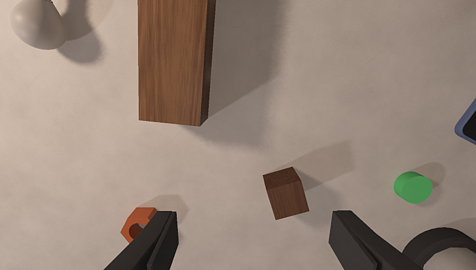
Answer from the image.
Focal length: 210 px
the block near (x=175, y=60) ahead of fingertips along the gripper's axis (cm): 8.9
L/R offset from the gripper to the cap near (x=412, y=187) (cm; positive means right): 18.5
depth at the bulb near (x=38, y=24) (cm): 17.6
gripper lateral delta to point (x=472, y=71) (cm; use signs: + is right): 23.2
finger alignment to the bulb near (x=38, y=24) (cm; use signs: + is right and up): (-17.4, 11.7)
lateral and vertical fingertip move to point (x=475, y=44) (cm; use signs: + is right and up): (22.8, 10.5)
